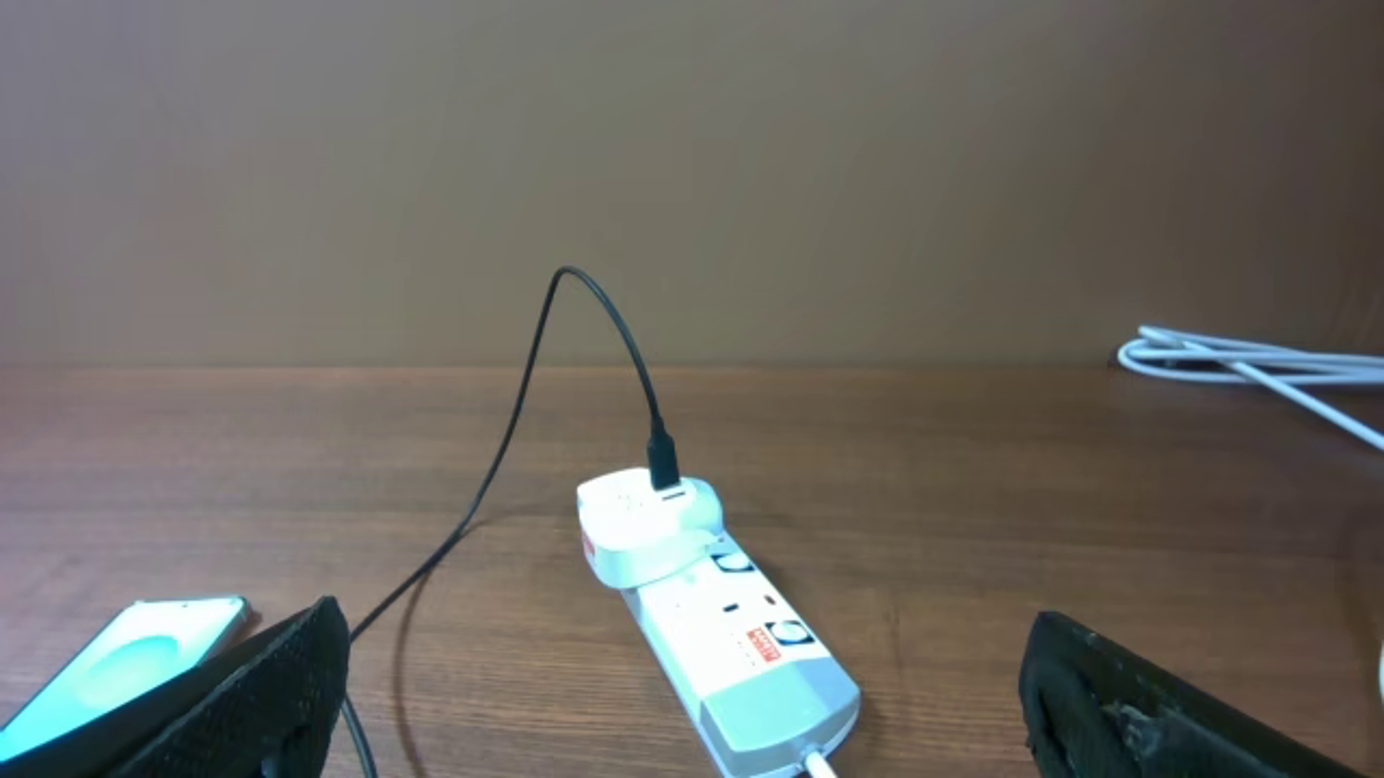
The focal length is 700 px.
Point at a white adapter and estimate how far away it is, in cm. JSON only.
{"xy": [766, 690], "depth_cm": 28.4}
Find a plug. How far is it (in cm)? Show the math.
Position in the image: (651, 528)
Endpoints: (584, 543), (717, 498)
Size in the image = √((717 − 584)² + (543 − 498)²) = 140 px
True size ≈ 7.0 cm
Depth = focal length × true size ÷ size in the image = 700 × 7.0 ÷ 140 = 35.0 cm
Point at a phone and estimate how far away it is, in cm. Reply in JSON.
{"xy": [161, 636], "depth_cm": 34.8}
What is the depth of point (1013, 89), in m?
0.53
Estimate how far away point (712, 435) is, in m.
0.53
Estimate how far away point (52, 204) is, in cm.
64.3
